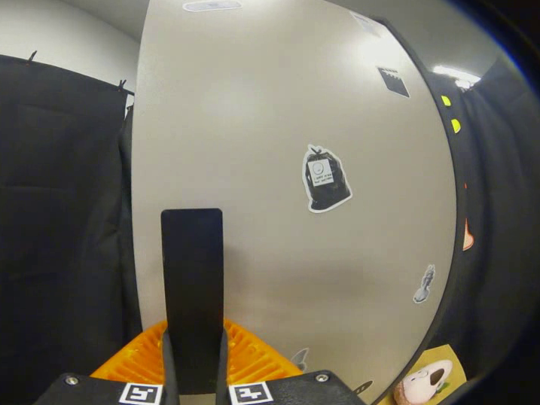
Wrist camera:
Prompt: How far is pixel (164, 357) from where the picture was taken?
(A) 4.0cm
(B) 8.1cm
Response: B

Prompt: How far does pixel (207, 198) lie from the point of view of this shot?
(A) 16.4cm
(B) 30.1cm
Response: A

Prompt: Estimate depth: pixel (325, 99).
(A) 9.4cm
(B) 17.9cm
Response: B

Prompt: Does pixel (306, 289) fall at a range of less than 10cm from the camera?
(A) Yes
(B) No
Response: B

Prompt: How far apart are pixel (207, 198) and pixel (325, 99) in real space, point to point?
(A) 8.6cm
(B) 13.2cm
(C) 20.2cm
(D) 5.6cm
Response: B

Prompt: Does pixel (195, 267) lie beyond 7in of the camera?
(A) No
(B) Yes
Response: A

